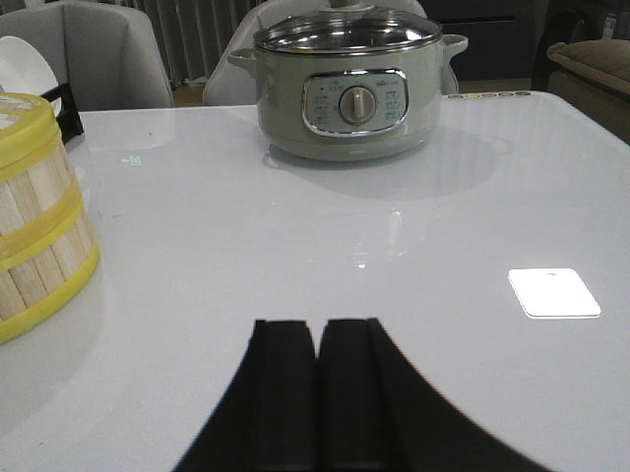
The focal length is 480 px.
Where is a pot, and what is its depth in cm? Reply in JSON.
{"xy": [346, 73], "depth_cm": 53.6}
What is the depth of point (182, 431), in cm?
29.3
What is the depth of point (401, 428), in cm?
7.4
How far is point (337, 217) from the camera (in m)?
0.504
